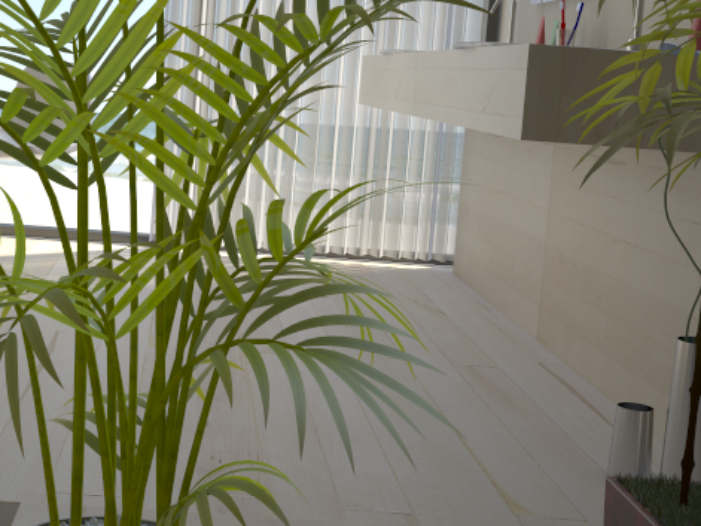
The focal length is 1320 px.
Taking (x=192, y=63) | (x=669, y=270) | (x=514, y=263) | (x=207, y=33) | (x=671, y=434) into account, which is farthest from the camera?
(x=207, y=33)

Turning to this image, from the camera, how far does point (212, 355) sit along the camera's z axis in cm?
119

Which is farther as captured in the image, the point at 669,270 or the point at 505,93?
the point at 669,270

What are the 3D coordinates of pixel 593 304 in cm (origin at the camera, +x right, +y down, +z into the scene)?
(58, 10, 327)

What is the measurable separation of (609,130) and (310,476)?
0.83m

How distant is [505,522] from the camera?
2.17 meters

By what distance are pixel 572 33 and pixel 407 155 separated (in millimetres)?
1255

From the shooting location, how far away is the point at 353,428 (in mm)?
2648

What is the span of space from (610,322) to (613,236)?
0.20 metres

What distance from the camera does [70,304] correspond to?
1.01 meters

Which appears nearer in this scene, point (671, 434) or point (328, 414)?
point (671, 434)

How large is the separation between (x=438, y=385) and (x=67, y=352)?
34.1 inches

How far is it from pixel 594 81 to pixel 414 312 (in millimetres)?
1695

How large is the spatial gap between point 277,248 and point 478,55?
173cm

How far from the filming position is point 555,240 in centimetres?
361

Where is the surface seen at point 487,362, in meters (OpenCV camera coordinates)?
(0.34, 0.25, 3.40)

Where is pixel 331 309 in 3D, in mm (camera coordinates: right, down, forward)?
(-60, 136, 3962)

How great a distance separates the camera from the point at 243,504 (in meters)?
2.13

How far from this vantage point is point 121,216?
49.7ft

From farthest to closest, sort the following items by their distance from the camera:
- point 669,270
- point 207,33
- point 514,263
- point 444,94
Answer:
point 207,33 > point 514,263 > point 444,94 > point 669,270

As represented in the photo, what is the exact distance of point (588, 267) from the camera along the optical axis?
3.32m

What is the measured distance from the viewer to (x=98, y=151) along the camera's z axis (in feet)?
4.32

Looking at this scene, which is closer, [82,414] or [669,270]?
[82,414]
